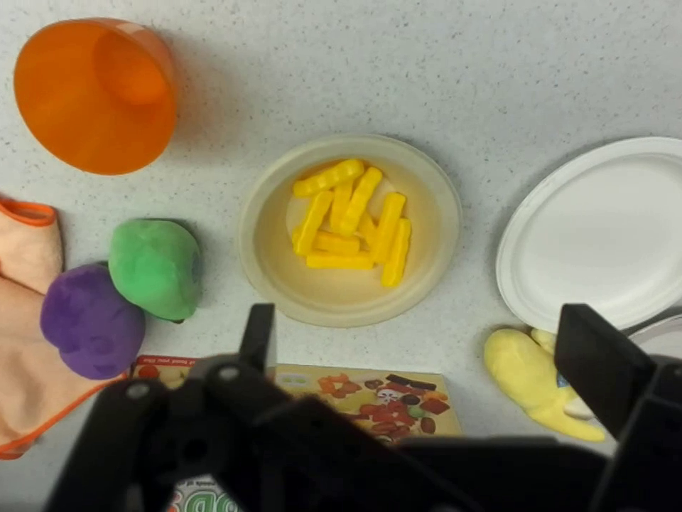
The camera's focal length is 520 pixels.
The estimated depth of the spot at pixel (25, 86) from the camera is 0.253 metres.
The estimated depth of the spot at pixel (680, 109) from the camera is 0.374 metres.
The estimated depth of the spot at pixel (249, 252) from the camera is 0.366 metres.
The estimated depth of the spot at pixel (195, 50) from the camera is 0.321 metres.
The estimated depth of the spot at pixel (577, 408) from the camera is 0.455 metres.
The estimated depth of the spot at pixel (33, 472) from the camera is 0.528 metres.
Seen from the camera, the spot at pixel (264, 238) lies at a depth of 0.374 metres.
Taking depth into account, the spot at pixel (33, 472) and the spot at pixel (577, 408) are 0.535 metres apart.
